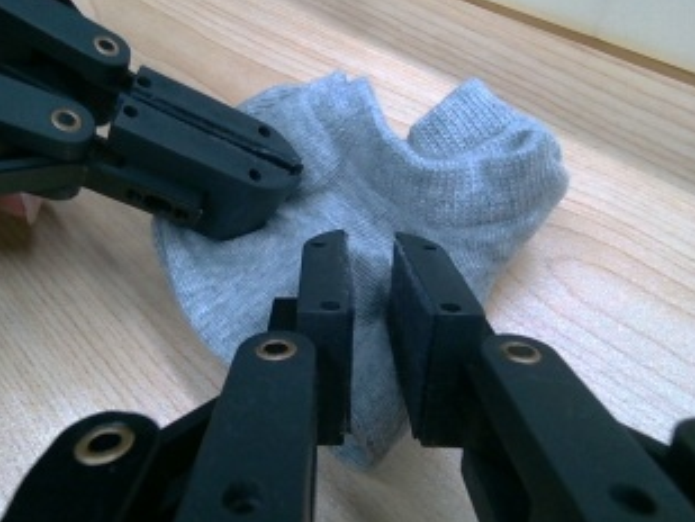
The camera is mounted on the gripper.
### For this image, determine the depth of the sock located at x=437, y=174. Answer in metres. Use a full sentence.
The estimated depth of the sock located at x=437, y=174 from the camera is 0.091 metres.

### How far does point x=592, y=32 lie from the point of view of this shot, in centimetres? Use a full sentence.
The depth of point x=592, y=32 is 16.4 centimetres.

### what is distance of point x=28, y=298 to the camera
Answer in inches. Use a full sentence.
The distance from the camera to point x=28, y=298 is 5.1 inches.

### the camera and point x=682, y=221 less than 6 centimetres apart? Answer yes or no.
no

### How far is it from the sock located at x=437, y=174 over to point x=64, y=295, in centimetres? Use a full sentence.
Measured point to point, the sock located at x=437, y=174 and point x=64, y=295 are 10.4 centimetres apart.

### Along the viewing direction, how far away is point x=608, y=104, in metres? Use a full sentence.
Point x=608, y=104 appears at a camera distance of 0.154 metres.

